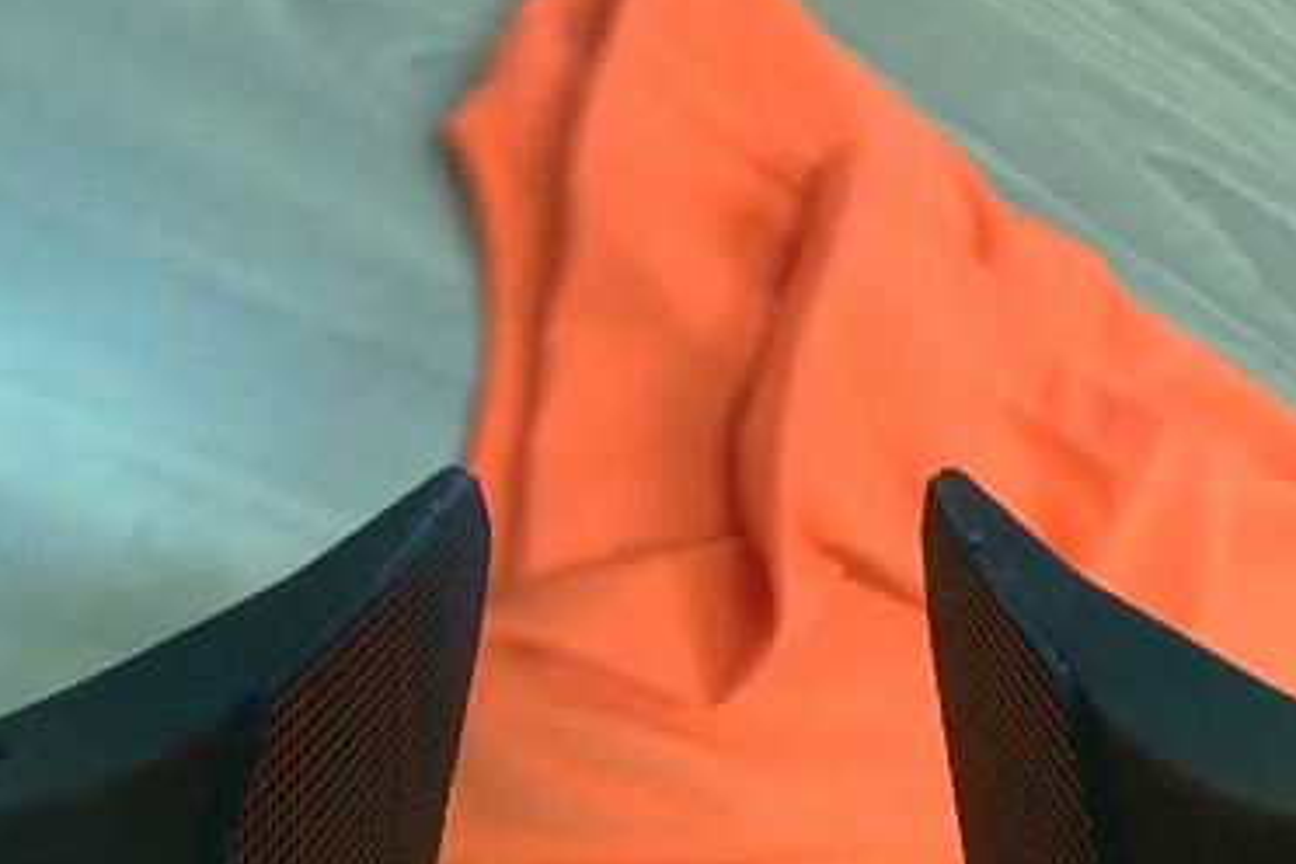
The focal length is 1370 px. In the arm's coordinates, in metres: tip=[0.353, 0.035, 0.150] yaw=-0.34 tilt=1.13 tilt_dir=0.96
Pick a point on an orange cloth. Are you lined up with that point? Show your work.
Orange cloth: pixel (771, 311)
Where the gripper would land if it went straight down: (376, 540)
Offset right in the picture ≈ 0.077 m
Offset up in the picture ≈ 0.049 m
Picture right, in the arm's axes = (cos(yaw), sin(yaw)) = (cos(-0.34), sin(-0.34)) = (0.943, -0.333)
Picture up, in the arm's axes = (-sin(yaw), cos(yaw)) = (0.333, 0.943)
Move = offset right × picture right + offset up × picture up = 0.077 × (0.943, -0.333) + 0.049 × (0.333, 0.943) = (0.089, 0.021) m
New position = tip + move = (0.353, 0.035) + (0.089, 0.021) = (0.442, 0.056) m
Length of the move = √(0.089² + 0.021²) = 0.091 m
Lined up (within 0.02 m)? 0.091 ≥ 0.02, so no
